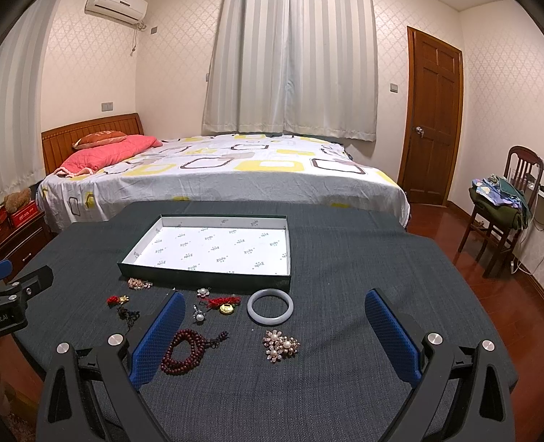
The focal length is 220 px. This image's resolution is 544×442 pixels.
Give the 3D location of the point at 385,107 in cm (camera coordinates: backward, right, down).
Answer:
(-177.3, 110.9, -112.9)

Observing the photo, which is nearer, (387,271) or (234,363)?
(234,363)

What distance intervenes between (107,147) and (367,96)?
219.6cm

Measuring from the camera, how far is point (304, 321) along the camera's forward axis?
291 millimetres

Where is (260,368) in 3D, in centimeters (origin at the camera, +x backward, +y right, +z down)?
(-22.5, -1.4, 17.8)

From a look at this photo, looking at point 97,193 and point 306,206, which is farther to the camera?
point 97,193

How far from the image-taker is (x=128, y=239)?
18.77 inches

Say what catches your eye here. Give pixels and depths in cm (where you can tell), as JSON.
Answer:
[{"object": "pale bangle", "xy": [270, 307]}, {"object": "shallow box", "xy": [207, 274], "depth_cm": 33.5}, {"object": "pearl brooch", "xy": [281, 345], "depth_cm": 24.4}, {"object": "gold charm", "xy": [226, 307], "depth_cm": 30.7}]

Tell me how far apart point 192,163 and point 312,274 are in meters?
0.768

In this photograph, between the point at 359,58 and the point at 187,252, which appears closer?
the point at 187,252

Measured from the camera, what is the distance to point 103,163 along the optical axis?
41.77 inches

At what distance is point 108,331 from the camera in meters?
0.240

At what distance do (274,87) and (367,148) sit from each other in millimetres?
1075

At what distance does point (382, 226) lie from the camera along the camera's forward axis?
0.573 m

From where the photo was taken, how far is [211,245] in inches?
18.14

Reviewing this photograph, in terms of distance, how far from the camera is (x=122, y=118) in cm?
170.8

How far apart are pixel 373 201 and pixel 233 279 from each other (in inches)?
23.28

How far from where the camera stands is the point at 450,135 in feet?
5.700
